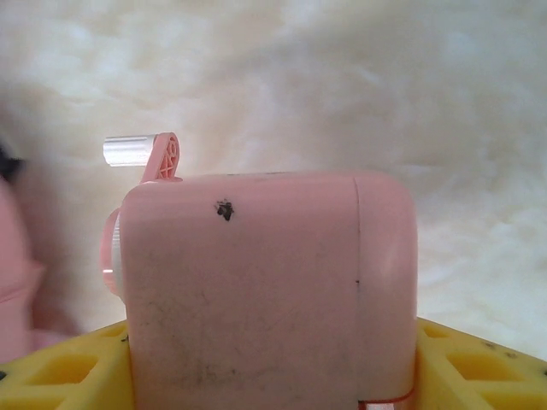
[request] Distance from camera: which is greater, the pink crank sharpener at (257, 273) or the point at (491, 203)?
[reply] the point at (491, 203)
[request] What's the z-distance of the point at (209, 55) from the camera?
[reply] 0.230 m
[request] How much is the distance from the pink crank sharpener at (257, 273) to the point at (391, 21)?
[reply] 0.192 m
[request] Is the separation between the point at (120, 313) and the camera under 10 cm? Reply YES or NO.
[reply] NO
